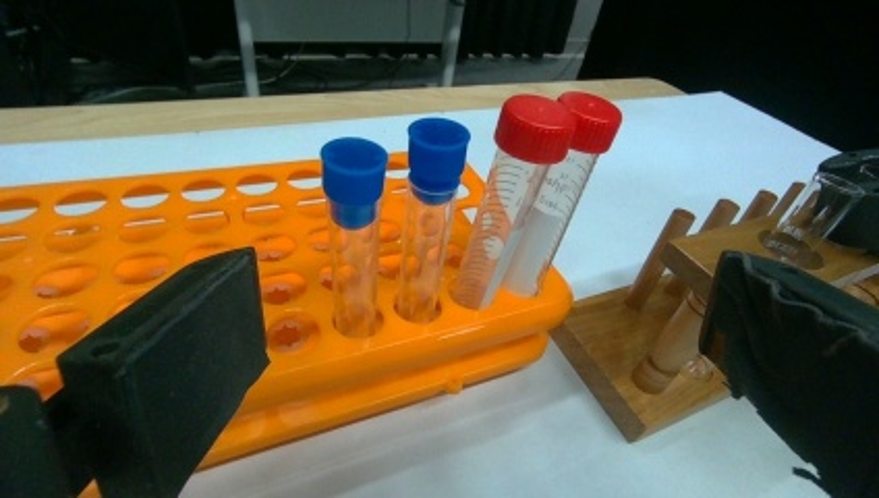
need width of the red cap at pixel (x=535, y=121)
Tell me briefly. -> Probably around 1.9 centimetres.
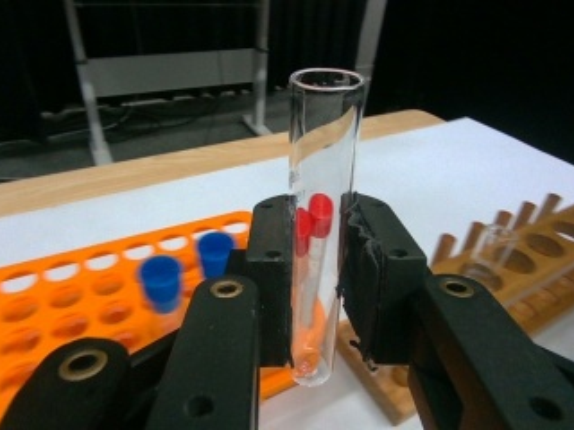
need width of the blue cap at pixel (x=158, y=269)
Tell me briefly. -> Probably around 1.3 centimetres.
